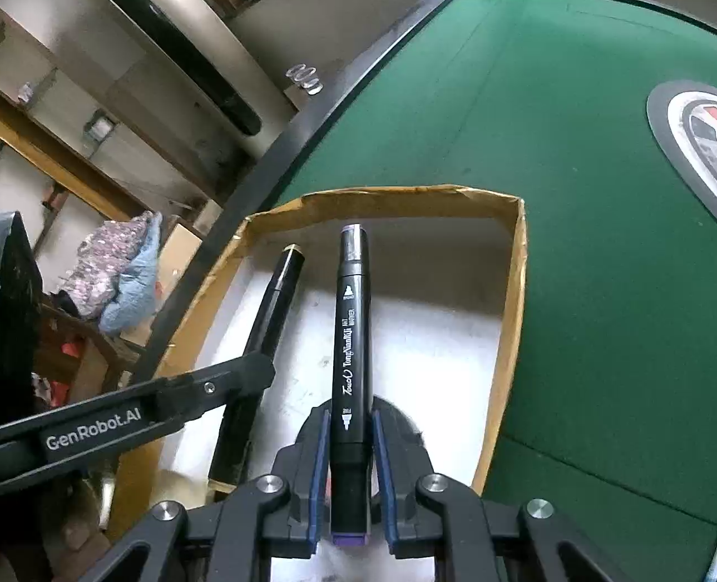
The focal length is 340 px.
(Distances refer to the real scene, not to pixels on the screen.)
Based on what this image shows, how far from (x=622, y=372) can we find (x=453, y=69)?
0.302 metres

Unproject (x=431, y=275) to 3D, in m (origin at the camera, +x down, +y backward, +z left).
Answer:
(-0.008, -0.175, -0.038)

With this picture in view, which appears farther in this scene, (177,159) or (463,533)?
(177,159)

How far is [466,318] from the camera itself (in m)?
0.157

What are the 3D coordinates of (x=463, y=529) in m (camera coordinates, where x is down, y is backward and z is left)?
(0.050, -0.057, -0.023)

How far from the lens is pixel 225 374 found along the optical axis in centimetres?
13.7

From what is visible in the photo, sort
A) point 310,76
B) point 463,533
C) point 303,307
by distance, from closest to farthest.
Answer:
point 463,533
point 303,307
point 310,76

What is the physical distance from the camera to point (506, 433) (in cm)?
13.1

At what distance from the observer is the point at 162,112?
4.517 ft

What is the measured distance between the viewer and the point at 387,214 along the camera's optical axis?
17.6 centimetres

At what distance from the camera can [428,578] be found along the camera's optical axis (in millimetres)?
103

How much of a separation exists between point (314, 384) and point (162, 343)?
6.51 inches

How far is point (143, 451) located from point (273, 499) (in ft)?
0.552

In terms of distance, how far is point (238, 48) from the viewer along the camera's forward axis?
1283 millimetres

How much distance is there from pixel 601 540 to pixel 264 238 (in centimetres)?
26.6

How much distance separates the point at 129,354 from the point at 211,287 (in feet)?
3.263

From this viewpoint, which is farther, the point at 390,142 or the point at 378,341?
the point at 390,142

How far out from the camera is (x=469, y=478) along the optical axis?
0.399ft

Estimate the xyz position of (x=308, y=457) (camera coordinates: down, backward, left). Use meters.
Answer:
(0.045, -0.085, 0.013)

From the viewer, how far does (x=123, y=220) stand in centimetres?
142.7

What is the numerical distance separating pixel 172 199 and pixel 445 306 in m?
1.864

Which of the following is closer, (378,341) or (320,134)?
(378,341)

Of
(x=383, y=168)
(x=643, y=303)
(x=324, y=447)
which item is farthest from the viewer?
(x=383, y=168)
